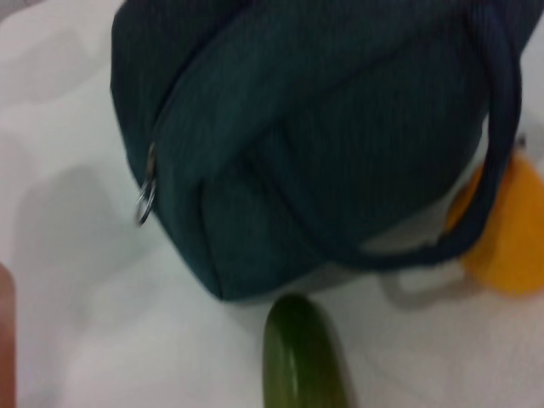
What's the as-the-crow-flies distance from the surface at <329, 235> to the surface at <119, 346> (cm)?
20.9 cm

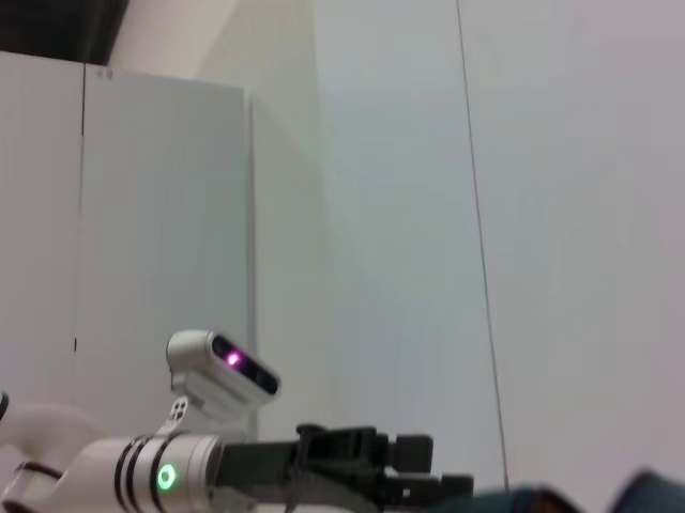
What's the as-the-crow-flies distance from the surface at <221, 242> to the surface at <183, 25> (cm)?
94.9 cm

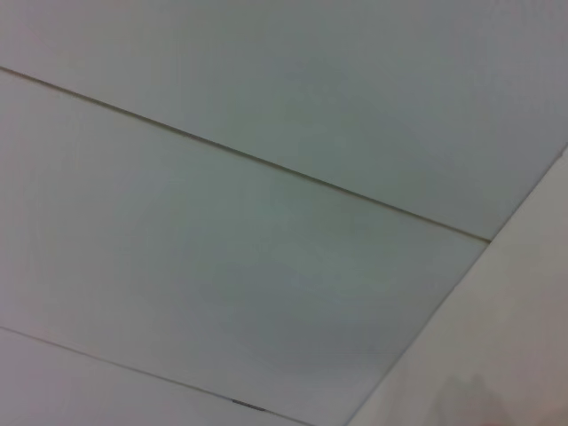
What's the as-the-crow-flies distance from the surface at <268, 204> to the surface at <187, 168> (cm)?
7.4 cm

